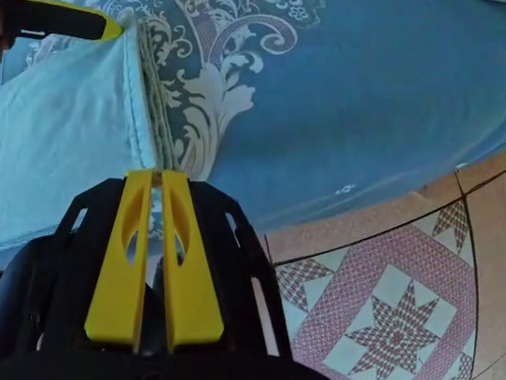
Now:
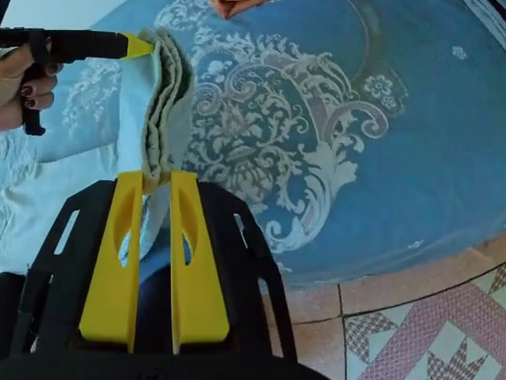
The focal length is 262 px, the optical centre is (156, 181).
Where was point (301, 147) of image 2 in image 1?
[180, 74]
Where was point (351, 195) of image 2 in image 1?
[245, 126]
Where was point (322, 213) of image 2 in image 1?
[208, 154]
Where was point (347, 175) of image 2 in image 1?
[241, 102]
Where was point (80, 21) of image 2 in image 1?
out of view
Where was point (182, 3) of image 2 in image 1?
out of view
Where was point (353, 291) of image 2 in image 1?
[280, 239]
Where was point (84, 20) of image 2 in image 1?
out of view
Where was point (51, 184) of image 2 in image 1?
out of view
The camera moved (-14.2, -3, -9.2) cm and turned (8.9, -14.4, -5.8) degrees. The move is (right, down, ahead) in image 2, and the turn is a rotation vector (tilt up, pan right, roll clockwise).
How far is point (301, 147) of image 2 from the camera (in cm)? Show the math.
Match in image 1: (180, 74)
Lens distortion: too large to triangulate
Estimated depth ≈ 48.6 cm
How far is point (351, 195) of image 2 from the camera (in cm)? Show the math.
Match in image 1: (245, 126)
Lens distortion: too large to triangulate
Estimated depth ≈ 39.4 cm
